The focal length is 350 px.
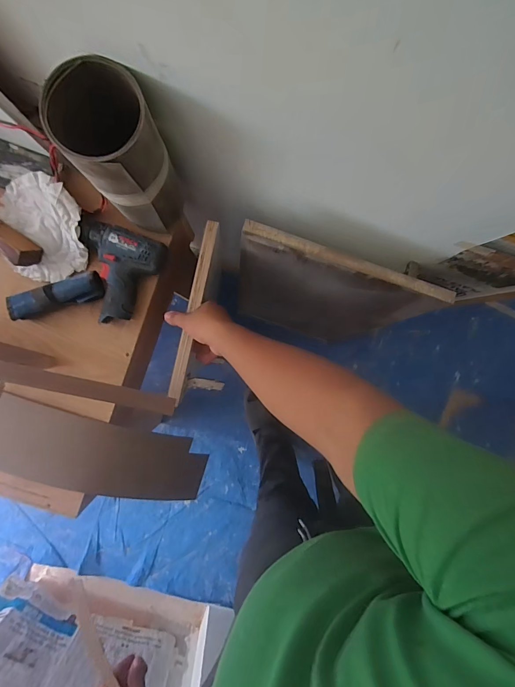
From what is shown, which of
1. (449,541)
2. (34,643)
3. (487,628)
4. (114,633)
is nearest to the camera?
(487,628)

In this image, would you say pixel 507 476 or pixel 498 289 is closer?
pixel 507 476

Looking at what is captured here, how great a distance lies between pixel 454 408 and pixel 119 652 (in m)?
1.408

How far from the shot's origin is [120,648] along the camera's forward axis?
1110mm

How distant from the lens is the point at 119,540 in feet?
4.165

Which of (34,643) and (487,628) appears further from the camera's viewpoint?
(34,643)

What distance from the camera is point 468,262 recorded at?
1.854ft

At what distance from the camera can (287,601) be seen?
321mm

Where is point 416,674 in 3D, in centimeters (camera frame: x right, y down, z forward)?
(7.8, 16.2, 17.1)

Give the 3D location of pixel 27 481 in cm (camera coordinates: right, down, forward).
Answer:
(-42.8, 25.6, 64.8)

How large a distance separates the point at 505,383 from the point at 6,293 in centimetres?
160.3

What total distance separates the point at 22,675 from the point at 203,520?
610mm

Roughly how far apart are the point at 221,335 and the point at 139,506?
1.055 meters

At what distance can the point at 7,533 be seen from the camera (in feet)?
4.191

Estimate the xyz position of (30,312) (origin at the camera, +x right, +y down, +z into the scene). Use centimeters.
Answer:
(-39.1, -5.3, 60.1)

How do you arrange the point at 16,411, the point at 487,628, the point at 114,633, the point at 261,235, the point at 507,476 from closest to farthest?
the point at 487,628
the point at 507,476
the point at 261,235
the point at 16,411
the point at 114,633

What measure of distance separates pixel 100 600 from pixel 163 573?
230 mm

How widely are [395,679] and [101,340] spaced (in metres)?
0.619

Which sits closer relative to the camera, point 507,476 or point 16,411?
point 507,476

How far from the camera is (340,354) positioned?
127.1 centimetres

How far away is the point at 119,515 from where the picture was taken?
127.2cm

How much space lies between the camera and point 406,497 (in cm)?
22.8

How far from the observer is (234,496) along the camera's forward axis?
50.42 inches
